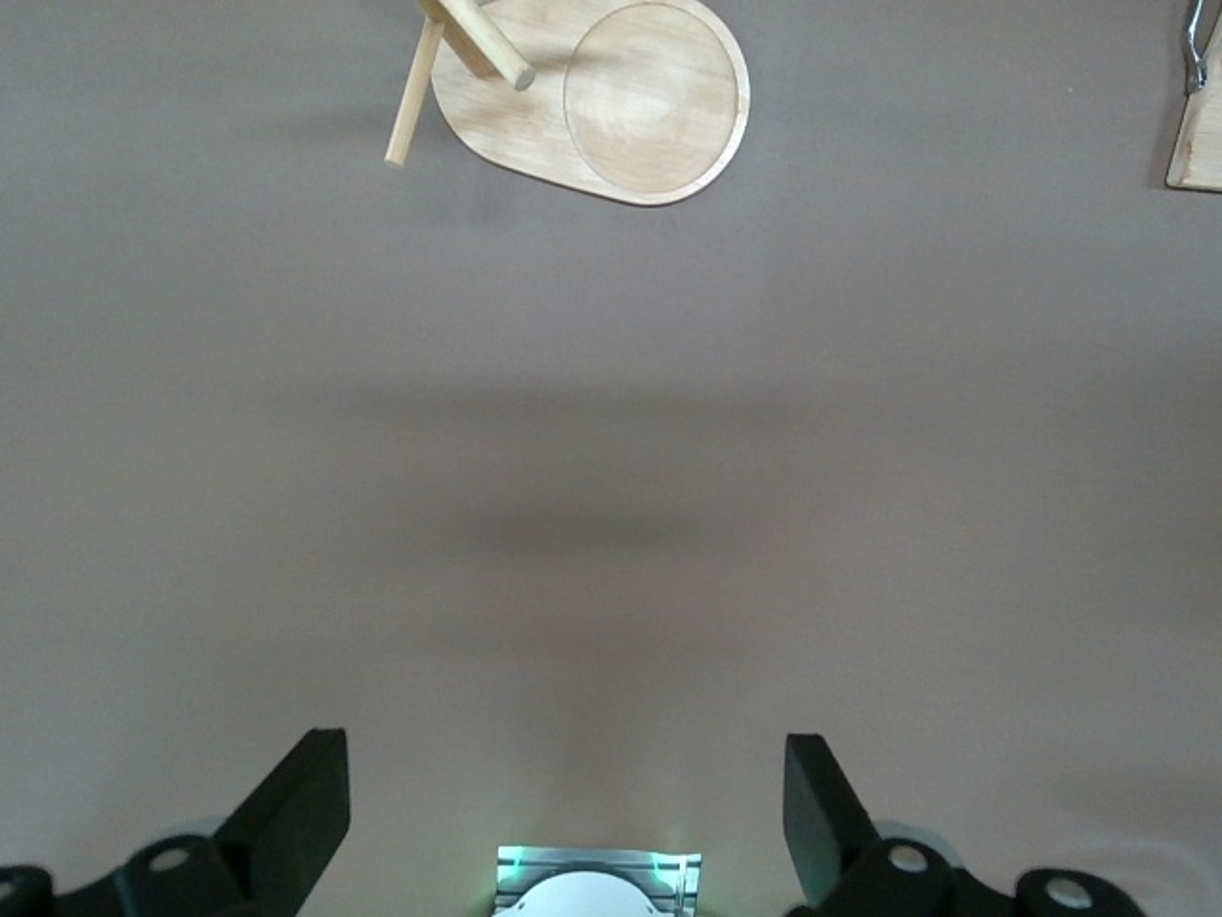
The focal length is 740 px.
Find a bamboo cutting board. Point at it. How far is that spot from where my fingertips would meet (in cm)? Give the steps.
Where the fingertips would meet: at (570, 746), depth ≈ 16.4 cm
Bamboo cutting board: at (631, 115), depth ≈ 49.8 cm
Forward = object depth − fingertip depth = 49.8 − 16.4 = 33.4 cm
Right of the fingertips ≈ 2.0 cm
Down from the fingertips ≈ -30.0 cm
Distance = √(forward² + right² + down²) = √(33.4² + 2.0² + (-30.0)²) = 44.9 cm
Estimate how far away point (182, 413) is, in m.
0.563
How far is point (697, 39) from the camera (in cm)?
48.0
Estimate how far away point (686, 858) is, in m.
0.707
